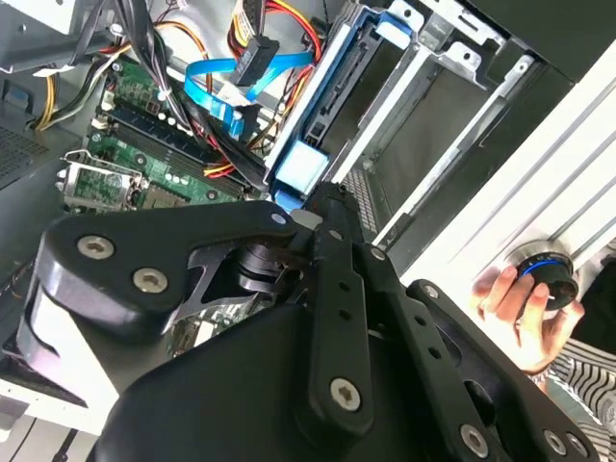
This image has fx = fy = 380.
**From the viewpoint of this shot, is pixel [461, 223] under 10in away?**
No.

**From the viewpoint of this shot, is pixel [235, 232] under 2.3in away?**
No.

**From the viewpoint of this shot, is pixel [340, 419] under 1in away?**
No.

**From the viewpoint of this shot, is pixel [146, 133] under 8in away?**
No.

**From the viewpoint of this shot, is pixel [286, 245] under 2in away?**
No.

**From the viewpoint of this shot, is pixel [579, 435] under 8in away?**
Yes.

